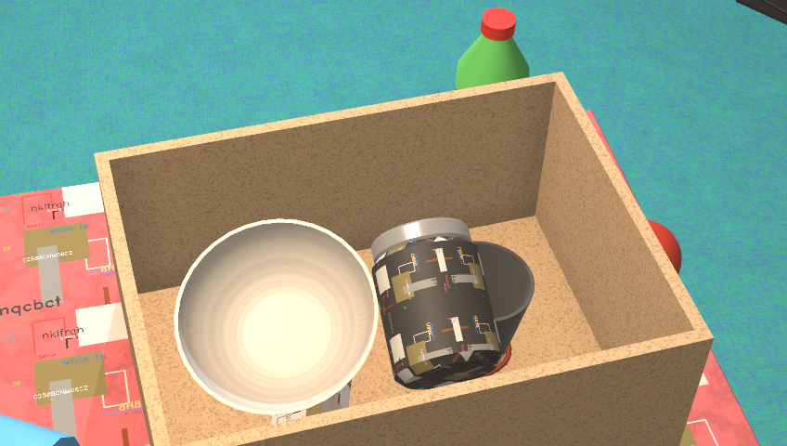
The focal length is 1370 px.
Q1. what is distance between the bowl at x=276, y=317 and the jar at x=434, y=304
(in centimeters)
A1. That's roughly 15.7 cm.

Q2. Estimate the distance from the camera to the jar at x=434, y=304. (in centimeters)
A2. The camera is 97.7 cm from the jar at x=434, y=304.

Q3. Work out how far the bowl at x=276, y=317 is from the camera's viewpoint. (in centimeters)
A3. Roughly 107.4 cm from the viewpoint.

